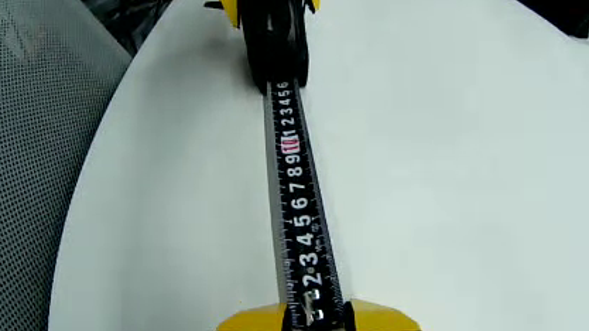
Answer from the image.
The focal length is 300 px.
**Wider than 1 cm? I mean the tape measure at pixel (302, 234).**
yes

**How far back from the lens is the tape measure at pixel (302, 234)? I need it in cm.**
It's roughly 13.5 cm from the lens.

